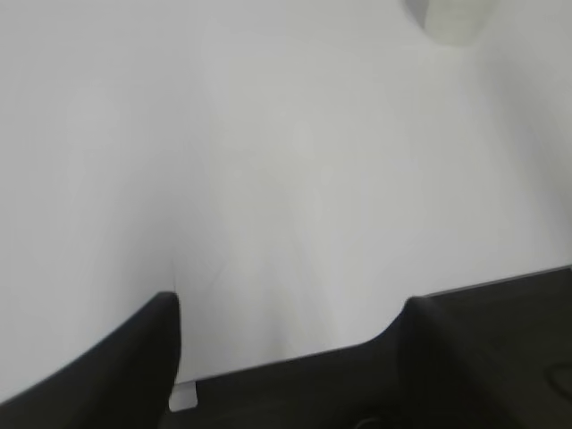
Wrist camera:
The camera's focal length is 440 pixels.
1. Quick one: the cup near (451, 19) nearer the lens than the point at (265, 370)? Format: JSON
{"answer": false}
2. Depth check: which is nearer the camera, the point at (370, 192) or the point at (478, 36)? Format: JSON
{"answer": "point at (370, 192)"}
3. Give the 3D distance separating the point at (397, 89) and the point at (100, 327). Give it in cm. Format: JSON
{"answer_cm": 32.6}
4. checking depth order, the point at (100, 327) or the point at (397, 89) nearer the camera? Format: JSON
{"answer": "point at (100, 327)"}
5. In this picture, how far from the camera is the point at (261, 90), in cm? Format: JSON
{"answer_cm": 41.6}
6. Depth estimate for the point at (208, 215), please. Give it in cm. Format: JSON
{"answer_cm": 36.6}
7. How far apart, point to point, are the point at (261, 90) and the point at (370, 192), in cm? Format: JSON
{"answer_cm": 14.2}
